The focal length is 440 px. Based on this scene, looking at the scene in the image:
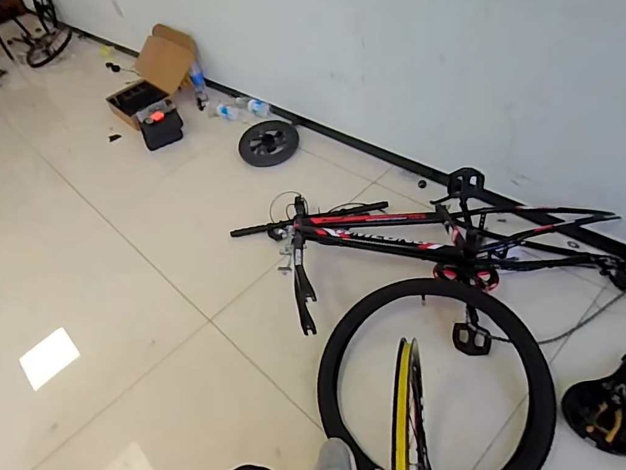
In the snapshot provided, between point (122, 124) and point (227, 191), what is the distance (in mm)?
876

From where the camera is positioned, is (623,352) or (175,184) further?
(175,184)

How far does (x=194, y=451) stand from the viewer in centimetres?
114.3

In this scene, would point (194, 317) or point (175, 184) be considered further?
point (175, 184)

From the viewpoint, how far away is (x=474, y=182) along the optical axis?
125.6 centimetres

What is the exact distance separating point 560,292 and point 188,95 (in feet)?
6.333

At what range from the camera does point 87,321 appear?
144.7cm

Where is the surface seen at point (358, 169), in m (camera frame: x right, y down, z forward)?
(0.169, -0.251, 1.732)

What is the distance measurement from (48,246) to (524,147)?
1815mm

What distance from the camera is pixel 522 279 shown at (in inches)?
49.52

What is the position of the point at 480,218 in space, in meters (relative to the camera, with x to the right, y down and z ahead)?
(0.505, -0.050, 1.387)

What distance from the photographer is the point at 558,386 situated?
1.088 metres

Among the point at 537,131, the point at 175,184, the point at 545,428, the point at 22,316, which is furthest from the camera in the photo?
the point at 175,184

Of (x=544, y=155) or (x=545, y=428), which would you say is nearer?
(x=545, y=428)

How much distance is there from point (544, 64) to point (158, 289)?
135.8cm

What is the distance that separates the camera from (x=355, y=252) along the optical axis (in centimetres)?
138.3

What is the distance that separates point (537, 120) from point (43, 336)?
1.677m

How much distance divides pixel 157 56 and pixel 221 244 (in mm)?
1308

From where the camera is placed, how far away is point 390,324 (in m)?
1.209

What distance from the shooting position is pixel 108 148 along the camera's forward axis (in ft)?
7.056

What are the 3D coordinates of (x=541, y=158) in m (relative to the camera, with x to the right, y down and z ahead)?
(0.670, -0.226, 1.362)

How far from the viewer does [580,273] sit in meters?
1.281

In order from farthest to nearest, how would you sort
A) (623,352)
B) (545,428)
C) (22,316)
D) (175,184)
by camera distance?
(175,184), (22,316), (623,352), (545,428)
